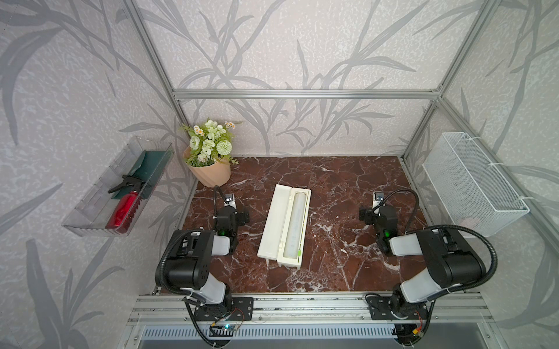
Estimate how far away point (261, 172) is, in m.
1.16
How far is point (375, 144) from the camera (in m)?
1.23
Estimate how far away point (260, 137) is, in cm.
118.0
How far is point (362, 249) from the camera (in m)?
0.89
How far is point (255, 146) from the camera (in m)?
1.22
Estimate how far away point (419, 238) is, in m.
0.53
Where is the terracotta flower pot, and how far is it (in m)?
(219, 172), 0.960 m
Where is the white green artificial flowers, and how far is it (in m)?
(218, 137), 0.884 m
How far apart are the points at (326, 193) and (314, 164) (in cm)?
20.3
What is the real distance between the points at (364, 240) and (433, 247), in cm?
44.4
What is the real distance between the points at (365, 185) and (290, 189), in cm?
39.8
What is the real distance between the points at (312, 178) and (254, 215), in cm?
35.8
